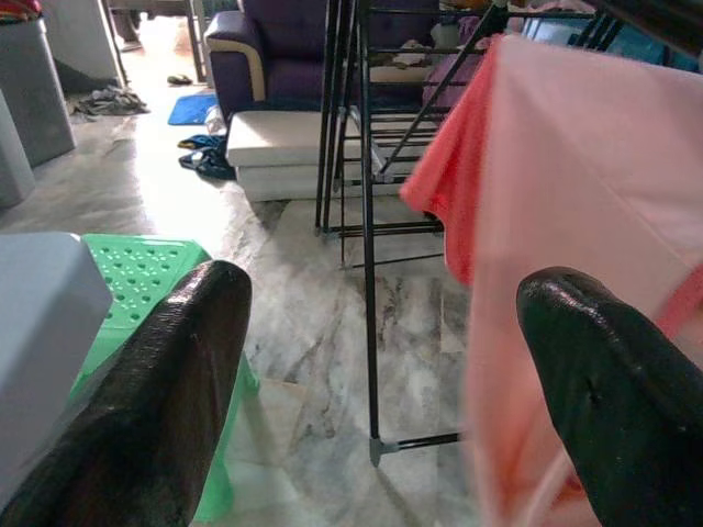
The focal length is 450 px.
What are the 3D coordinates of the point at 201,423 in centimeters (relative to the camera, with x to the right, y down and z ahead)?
(-2.5, 2.6, 7.2)

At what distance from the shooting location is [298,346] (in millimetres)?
1046

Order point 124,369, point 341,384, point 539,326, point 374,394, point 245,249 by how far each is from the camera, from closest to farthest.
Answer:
point 124,369, point 539,326, point 374,394, point 341,384, point 245,249

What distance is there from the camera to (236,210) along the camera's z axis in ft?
4.892

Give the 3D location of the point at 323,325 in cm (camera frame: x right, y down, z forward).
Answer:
(-8.3, 15.4, 110.0)

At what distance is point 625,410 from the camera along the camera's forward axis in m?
0.065

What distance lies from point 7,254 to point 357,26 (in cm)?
64.0

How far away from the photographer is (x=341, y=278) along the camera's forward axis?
1.245 metres

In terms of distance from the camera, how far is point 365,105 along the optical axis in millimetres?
698

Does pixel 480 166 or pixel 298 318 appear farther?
pixel 298 318

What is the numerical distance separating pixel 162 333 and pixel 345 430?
0.879 m

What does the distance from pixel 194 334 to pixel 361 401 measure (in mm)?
911

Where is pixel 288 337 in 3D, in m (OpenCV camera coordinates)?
(-0.165, 0.178, 1.066)

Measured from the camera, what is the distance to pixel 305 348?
104.1 cm

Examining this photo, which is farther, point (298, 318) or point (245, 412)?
point (298, 318)

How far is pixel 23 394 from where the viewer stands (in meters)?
0.166

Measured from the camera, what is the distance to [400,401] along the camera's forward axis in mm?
949

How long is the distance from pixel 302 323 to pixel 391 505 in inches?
18.50

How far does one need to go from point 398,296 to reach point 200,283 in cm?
113.8

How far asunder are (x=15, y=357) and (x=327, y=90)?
2.788 ft

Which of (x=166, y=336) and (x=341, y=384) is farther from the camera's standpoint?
(x=341, y=384)

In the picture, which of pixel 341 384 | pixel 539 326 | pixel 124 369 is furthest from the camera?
pixel 341 384

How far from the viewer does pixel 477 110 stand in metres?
0.363
